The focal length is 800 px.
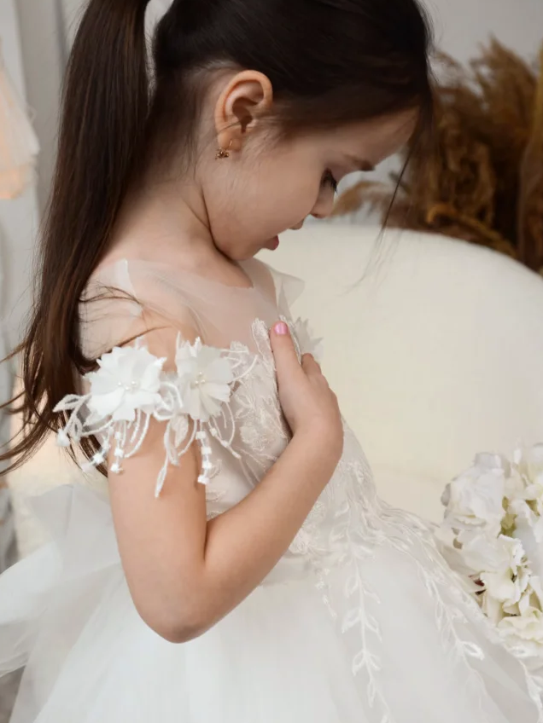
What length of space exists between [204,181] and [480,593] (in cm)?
53

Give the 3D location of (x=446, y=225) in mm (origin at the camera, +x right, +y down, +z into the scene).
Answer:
(314, -243, 1420)

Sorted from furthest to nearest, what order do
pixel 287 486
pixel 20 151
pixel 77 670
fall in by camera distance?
1. pixel 20 151
2. pixel 77 670
3. pixel 287 486

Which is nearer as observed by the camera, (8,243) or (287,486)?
(287,486)

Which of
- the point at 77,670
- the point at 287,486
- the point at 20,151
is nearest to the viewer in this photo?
the point at 287,486

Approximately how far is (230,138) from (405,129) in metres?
0.16

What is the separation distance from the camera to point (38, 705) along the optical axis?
785 millimetres

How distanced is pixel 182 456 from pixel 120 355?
0.08 meters

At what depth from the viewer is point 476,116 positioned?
1.34 m

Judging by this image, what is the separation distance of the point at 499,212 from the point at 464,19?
40cm

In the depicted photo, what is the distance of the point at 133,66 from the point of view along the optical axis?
622 millimetres

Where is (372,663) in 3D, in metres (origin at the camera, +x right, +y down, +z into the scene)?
(0.08, 0.24, 0.64)

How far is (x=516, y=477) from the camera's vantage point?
0.82 metres

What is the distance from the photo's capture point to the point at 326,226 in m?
1.42

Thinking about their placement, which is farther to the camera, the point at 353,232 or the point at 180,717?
the point at 353,232

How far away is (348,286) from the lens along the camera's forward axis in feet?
4.49

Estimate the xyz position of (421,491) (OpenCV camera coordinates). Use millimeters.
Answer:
(231, 201, 1220)

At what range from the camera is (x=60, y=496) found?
77 centimetres

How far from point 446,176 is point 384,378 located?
36 centimetres

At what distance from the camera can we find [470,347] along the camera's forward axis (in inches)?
50.5

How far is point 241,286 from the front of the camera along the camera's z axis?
2.33 ft

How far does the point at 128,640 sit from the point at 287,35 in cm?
51

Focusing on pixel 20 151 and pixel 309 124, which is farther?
pixel 20 151
